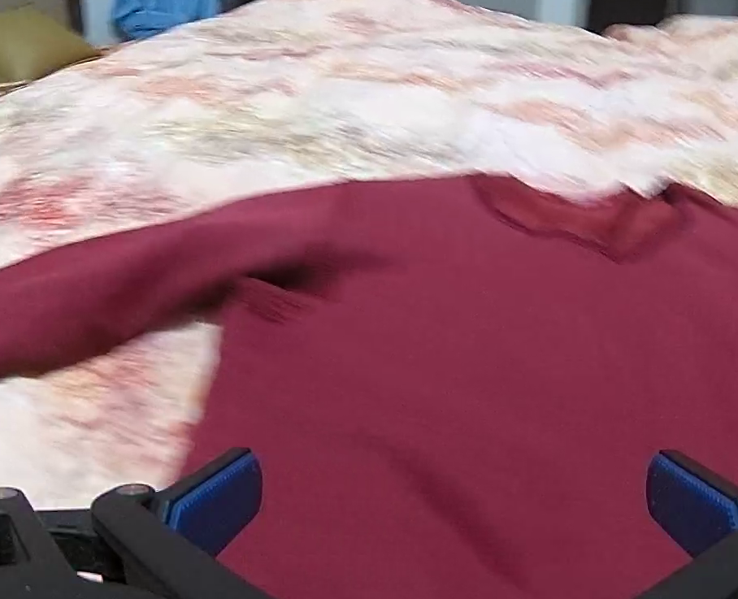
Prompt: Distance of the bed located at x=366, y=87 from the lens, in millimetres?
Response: The depth is 767 mm.

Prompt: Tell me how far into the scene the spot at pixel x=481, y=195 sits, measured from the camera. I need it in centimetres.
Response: I'd estimate 43.7 cm.

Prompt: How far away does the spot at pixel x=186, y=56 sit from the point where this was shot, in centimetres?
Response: Roughly 105.2 cm.

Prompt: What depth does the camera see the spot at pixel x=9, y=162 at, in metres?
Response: It's 0.589 m away.

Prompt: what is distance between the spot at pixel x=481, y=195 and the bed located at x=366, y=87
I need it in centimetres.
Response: About 39.9 cm, straight-line.

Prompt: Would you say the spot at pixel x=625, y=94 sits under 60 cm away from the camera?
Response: no

